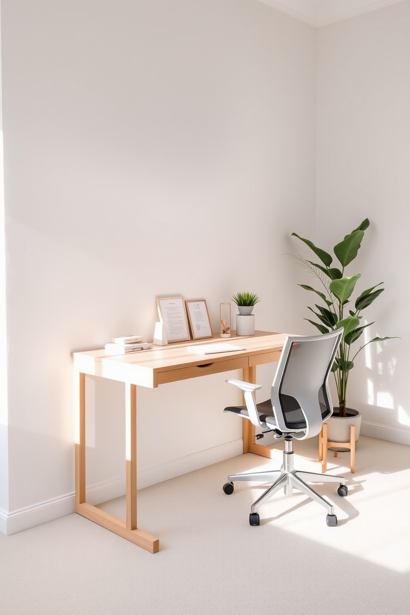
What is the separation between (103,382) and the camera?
9.77 ft

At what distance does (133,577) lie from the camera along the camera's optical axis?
224 centimetres

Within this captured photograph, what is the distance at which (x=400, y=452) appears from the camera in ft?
12.5

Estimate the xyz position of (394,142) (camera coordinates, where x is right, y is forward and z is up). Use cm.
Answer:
(139, 392, 121)

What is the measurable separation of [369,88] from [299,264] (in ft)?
4.64

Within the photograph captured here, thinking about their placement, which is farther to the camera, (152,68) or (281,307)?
(281,307)

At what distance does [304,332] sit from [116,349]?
1991 millimetres

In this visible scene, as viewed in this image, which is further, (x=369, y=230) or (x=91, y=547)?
(x=369, y=230)

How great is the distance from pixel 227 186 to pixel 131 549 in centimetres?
231

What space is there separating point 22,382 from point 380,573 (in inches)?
72.9

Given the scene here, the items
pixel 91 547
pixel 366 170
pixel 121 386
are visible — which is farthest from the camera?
pixel 366 170

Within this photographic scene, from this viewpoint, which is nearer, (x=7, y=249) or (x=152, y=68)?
(x=7, y=249)

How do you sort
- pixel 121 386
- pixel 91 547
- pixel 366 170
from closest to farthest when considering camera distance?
pixel 91 547, pixel 121 386, pixel 366 170

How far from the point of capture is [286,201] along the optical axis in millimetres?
4113

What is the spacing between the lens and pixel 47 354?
8.97ft

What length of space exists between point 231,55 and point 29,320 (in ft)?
7.35

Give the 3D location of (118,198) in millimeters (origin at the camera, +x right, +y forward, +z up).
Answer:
(-484, 2990, 611)

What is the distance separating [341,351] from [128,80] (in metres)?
2.31

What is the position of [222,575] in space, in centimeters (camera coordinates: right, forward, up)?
(7, 226, -113)

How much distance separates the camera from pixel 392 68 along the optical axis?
3891mm

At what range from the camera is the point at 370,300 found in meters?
3.86

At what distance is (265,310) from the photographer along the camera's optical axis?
3984 millimetres

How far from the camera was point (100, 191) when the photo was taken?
291 centimetres
